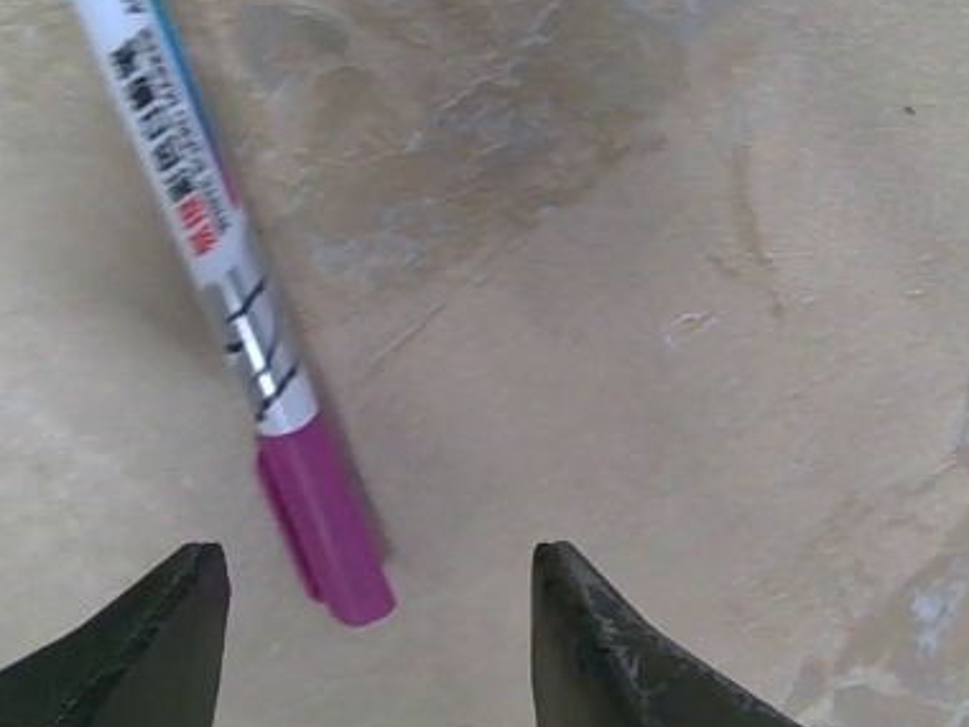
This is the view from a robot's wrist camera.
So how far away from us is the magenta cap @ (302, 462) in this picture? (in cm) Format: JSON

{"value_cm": 17.4}

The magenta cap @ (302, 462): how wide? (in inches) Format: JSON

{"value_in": 0.5}

